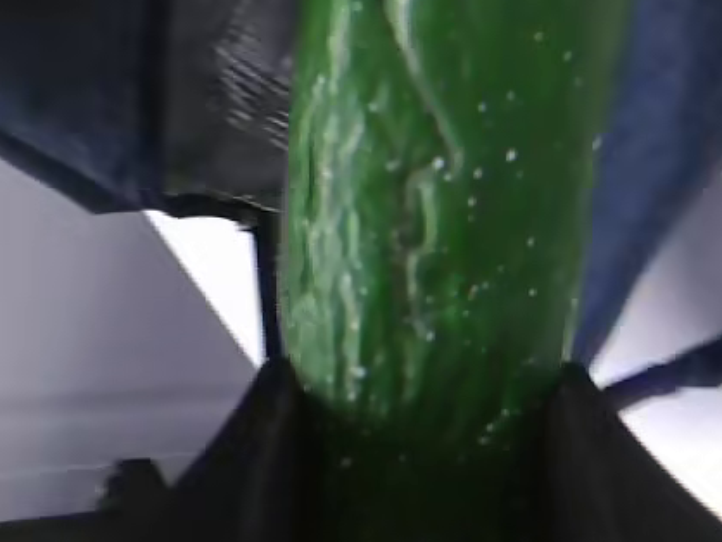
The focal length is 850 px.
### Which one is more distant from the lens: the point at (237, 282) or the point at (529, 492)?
The point at (237, 282)

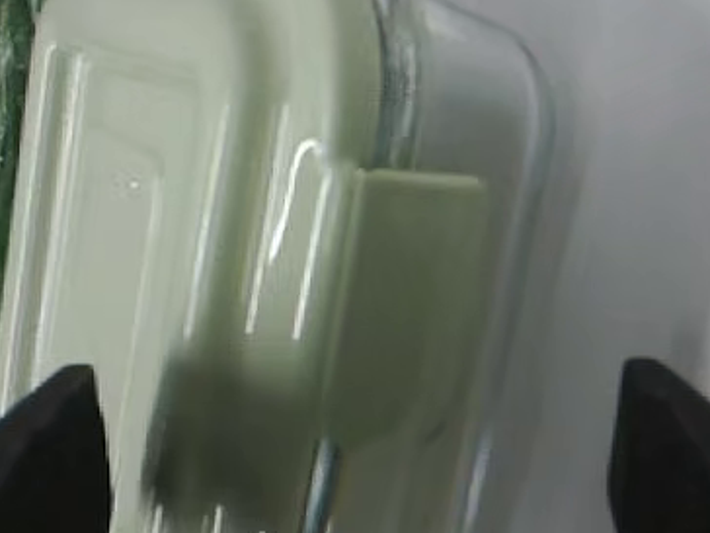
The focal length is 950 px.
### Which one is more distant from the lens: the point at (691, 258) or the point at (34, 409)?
The point at (691, 258)

